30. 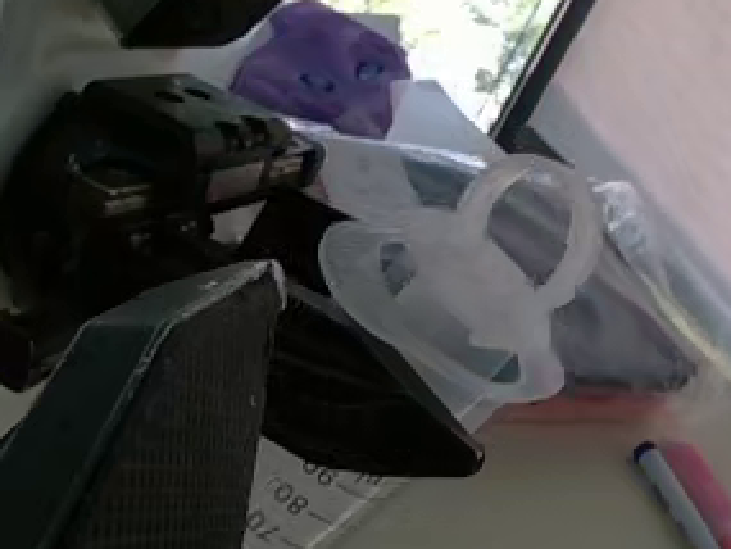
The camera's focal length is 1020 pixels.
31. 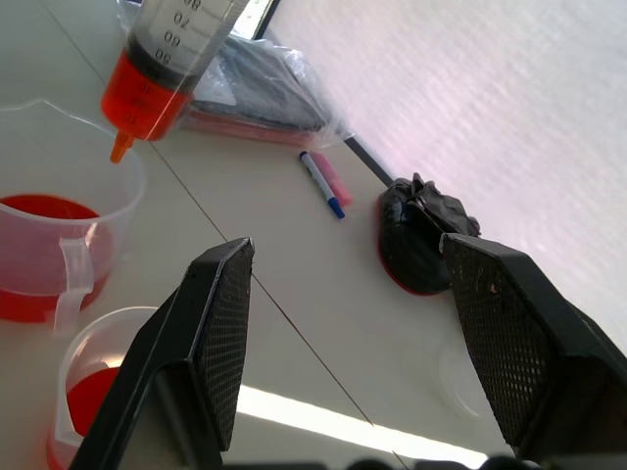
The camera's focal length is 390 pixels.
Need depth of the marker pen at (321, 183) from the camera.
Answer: 56.4 cm.
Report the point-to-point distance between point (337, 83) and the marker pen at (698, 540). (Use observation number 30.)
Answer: 38.8 cm.
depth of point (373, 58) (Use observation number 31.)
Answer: 80.3 cm.
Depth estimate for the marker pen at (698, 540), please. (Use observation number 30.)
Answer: 53.0 cm.
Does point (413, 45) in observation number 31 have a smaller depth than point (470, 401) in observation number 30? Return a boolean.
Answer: False
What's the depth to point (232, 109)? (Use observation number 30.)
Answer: 22.9 cm.
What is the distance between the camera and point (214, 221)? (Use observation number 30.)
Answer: 22.2 cm.
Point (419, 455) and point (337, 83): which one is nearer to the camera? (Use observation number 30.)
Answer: Point (419, 455).
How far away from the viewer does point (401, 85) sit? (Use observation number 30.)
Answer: 73.3 cm.
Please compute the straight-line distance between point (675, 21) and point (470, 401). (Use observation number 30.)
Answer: 79.1 cm.
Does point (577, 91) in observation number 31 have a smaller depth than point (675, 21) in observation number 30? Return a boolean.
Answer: True
